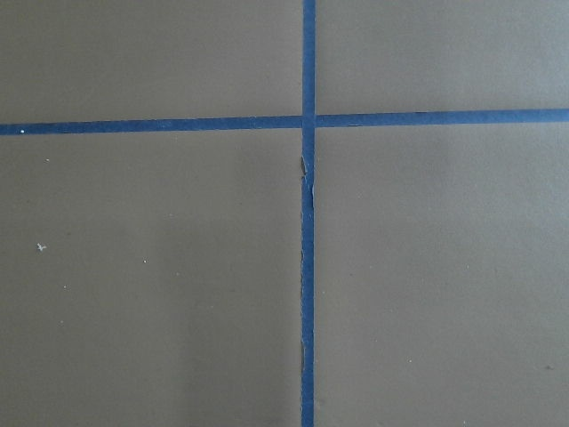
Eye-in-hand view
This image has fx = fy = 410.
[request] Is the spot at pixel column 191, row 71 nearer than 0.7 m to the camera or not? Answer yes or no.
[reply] yes
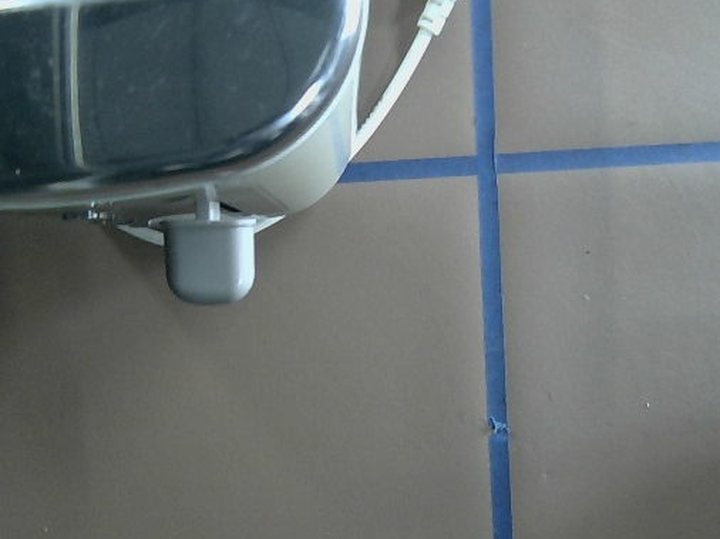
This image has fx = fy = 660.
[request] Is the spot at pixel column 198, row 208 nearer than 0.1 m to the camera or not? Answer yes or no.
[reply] no
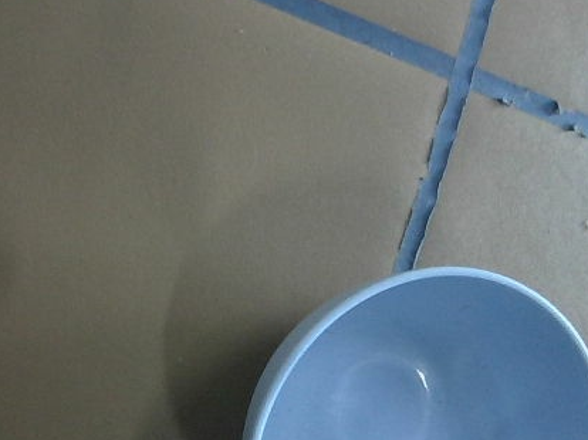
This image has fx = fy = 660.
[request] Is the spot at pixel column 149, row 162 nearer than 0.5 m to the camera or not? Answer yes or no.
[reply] yes
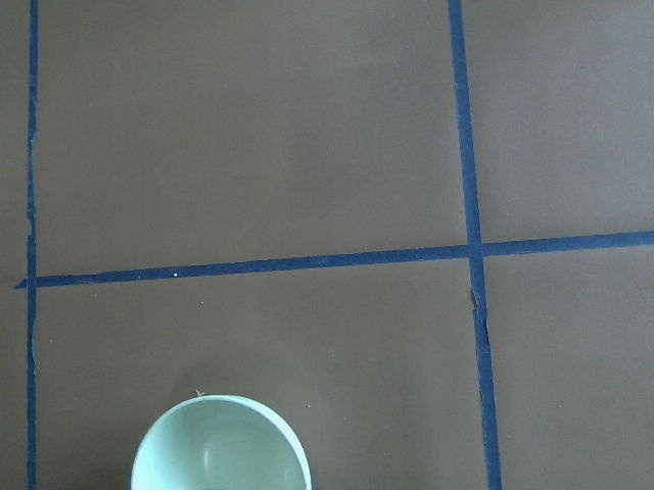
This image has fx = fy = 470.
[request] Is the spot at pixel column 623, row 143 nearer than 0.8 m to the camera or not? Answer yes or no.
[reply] yes
